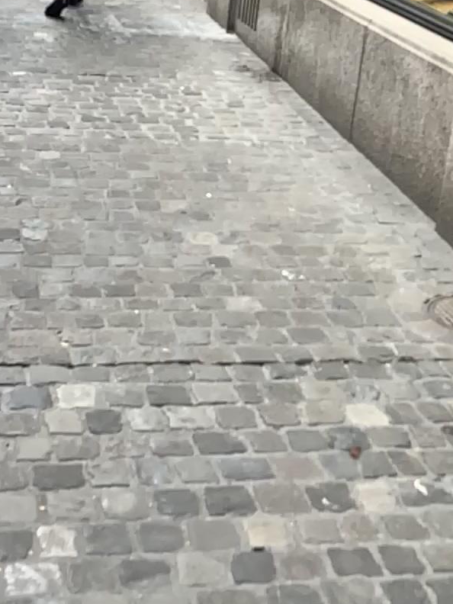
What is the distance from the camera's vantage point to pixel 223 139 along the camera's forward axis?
15.7 feet

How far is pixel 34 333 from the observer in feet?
10.0

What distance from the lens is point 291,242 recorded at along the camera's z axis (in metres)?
3.84

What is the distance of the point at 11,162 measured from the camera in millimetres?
4257

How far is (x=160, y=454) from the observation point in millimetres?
2599

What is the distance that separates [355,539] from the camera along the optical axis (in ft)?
7.76

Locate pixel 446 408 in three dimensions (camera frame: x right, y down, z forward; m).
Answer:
(0.52, 0.25, 2.89)

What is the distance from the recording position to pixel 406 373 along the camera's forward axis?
3056 millimetres

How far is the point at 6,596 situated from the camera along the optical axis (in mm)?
2119

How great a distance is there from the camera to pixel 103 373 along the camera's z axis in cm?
290

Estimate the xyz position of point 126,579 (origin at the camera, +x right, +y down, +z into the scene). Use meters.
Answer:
(-0.18, 0.48, 2.19)
